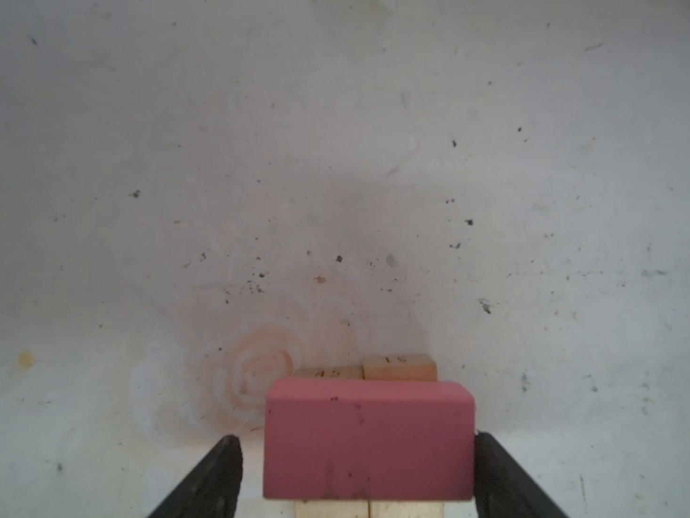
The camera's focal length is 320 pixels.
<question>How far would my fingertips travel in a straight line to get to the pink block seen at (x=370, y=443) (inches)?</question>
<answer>0.3 in</answer>
